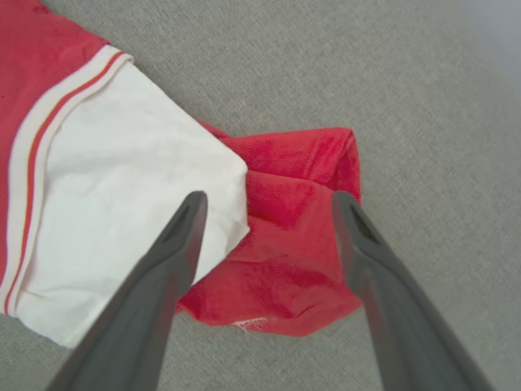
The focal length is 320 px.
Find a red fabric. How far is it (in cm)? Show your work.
Pixel: (274, 289)
Edge pixels: (268, 332), (273, 134)
Size in the image = sqrt((273 - 268)**2 + (332 - 134)**2) = 198 px
Actual size ~ 12.2 cm
Distance = focal length * actual size / size in the image = 320 * 12.2 / 198 = 19.7 cm
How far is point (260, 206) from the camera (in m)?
0.168
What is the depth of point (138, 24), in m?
0.200
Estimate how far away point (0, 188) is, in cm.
15.8
